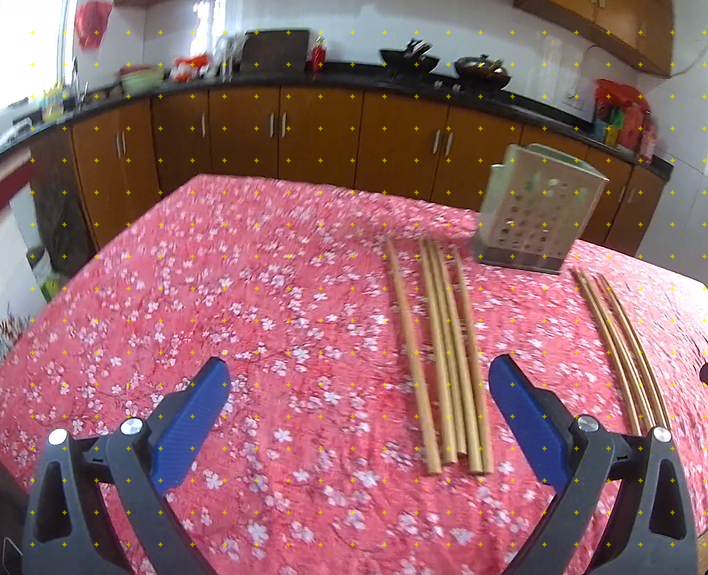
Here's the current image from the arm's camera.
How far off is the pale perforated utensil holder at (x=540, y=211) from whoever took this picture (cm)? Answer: 29.3 cm
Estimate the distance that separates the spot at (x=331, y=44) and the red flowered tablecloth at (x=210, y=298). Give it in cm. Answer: 185.8 cm
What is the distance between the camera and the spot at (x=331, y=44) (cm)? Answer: 143.1 cm
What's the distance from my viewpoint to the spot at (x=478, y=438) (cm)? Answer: 17.7 cm
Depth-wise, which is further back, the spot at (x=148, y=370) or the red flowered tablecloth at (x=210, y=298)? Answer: The red flowered tablecloth at (x=210, y=298)
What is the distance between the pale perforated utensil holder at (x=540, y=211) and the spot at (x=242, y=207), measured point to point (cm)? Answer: 36.9 cm
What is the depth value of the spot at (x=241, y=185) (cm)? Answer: 44.2 cm
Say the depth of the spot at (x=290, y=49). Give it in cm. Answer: 141.5 cm
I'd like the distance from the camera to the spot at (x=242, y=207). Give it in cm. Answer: 39.0 cm
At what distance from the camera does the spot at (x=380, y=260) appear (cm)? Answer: 32.8 cm
